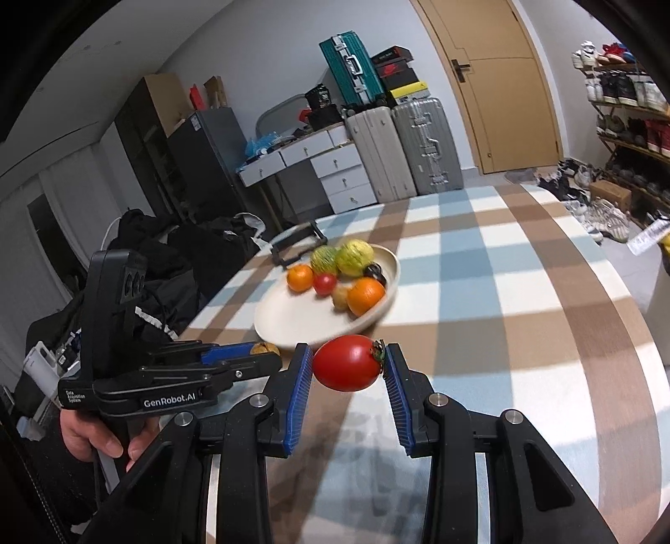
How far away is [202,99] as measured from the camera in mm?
1695

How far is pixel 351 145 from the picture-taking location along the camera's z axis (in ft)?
5.14

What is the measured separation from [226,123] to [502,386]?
263.4 cm

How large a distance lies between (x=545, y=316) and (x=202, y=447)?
0.26 m

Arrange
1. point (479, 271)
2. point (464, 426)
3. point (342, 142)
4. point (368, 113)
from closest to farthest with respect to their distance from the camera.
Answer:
point (464, 426) → point (479, 271) → point (368, 113) → point (342, 142)

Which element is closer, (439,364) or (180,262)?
(439,364)

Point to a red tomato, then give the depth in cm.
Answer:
(348, 362), 11.5 cm

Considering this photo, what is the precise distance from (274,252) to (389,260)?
0.30 meters

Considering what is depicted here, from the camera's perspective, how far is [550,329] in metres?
0.17

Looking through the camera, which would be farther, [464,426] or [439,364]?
[439,364]

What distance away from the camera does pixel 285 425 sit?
0.240 ft

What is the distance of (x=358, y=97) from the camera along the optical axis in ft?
4.51

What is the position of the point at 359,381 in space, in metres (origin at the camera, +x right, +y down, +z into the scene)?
(0.006, 0.043, 0.116)

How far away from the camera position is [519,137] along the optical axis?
1.54 metres

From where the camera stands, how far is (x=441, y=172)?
59.58 inches

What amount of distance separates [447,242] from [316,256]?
0.19 meters

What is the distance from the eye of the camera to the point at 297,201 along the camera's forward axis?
2.37 m

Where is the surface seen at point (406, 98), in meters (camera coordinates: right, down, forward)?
(0.405, -1.309, 1.361)
